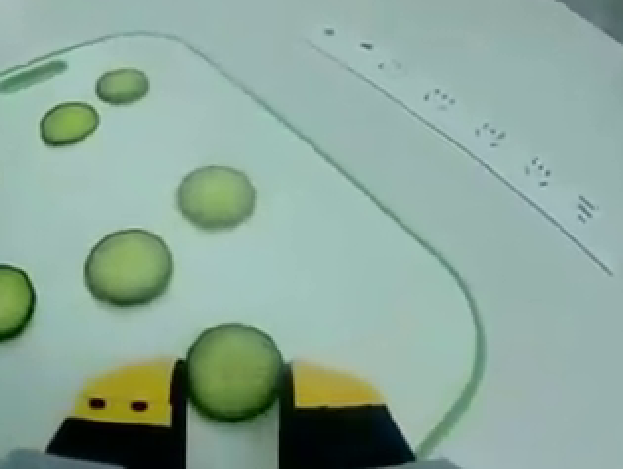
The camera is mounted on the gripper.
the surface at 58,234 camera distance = 14.4 cm
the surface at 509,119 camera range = 27.2 cm
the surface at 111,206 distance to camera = 15.8 cm
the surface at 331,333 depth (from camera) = 14.9 cm
